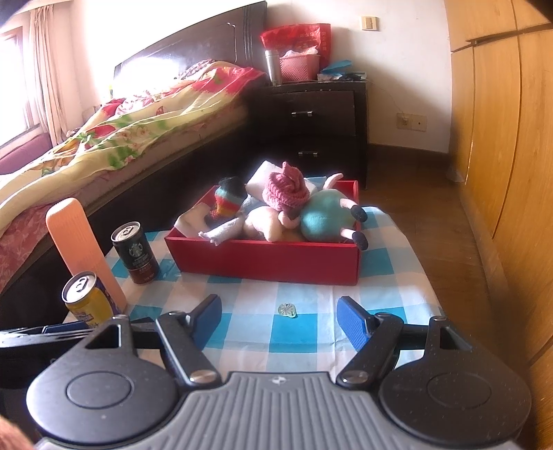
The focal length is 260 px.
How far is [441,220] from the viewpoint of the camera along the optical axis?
0.822 meters

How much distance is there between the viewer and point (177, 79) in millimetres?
1181

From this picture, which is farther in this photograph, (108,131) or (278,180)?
(108,131)

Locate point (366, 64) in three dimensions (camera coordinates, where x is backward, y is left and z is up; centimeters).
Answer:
(-102.2, -44.1, 88.9)

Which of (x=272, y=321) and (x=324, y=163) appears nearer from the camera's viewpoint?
(x=272, y=321)

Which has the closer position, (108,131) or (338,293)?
(338,293)

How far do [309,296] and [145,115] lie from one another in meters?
0.938

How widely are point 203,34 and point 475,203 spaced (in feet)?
5.364

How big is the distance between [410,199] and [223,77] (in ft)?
3.317

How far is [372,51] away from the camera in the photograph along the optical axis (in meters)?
0.964

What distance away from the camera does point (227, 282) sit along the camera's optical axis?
358 mm

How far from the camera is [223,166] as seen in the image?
98.9 centimetres

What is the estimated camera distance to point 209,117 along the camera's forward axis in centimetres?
84.2

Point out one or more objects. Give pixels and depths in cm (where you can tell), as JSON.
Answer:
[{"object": "striped sock", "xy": [226, 201], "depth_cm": 35.3}, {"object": "tall orange ribbed bottle", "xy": [83, 251], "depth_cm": 25.2}, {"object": "red box", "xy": [270, 258], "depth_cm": 32.1}, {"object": "pink knit hat", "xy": [285, 189], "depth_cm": 29.6}, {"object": "yellow can", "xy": [88, 301], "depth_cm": 20.8}, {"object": "small clear bead", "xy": [287, 309]}]

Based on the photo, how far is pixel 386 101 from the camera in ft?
3.596

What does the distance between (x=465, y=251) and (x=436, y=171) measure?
2.213ft

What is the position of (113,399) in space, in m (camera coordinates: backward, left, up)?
(-0.041, 0.037, -0.036)

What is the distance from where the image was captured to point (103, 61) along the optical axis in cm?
154.0
